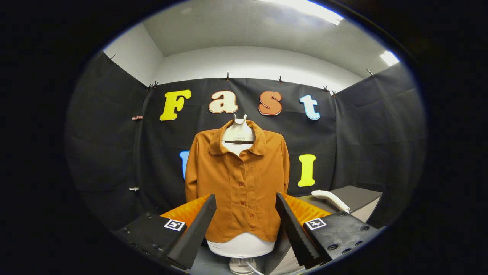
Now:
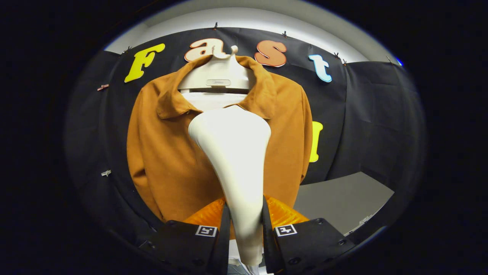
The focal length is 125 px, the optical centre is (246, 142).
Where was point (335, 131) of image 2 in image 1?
[328, 159]
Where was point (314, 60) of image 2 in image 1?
[304, 102]
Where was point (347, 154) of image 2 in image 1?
[343, 176]
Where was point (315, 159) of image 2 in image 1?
[312, 183]
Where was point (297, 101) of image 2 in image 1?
[278, 145]
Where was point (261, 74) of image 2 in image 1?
[258, 133]
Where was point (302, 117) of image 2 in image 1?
[281, 152]
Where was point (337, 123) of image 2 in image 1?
[330, 152]
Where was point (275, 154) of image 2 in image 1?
[267, 171]
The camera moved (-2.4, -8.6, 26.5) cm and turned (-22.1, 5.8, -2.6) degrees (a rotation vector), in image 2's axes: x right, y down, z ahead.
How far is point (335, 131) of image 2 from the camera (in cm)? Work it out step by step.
Match in image 1: (328, 159)
Lens distortion: too large to triangulate
Depth ≈ 80.0 cm
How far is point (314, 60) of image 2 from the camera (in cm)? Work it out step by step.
Match in image 1: (304, 102)
Lens distortion: too large to triangulate
Depth ≈ 59.7 cm
